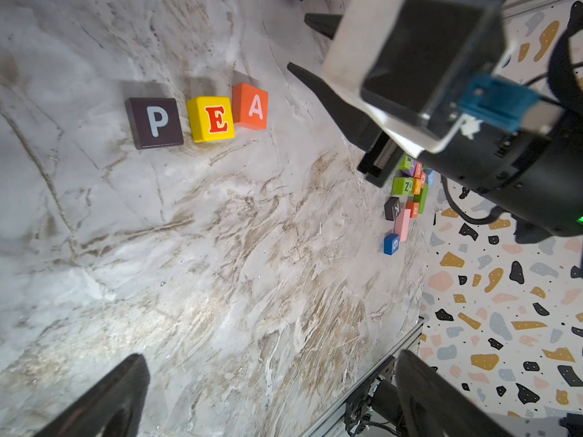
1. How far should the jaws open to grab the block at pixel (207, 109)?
3.2 centimetres
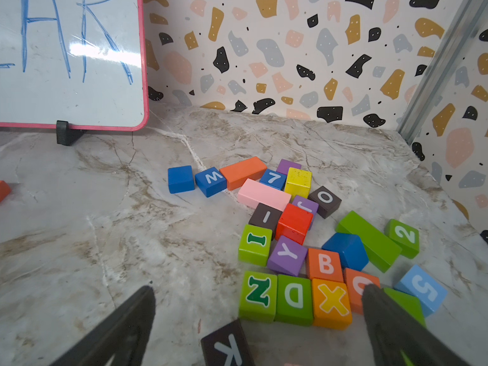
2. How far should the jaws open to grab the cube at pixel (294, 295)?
2.8 centimetres
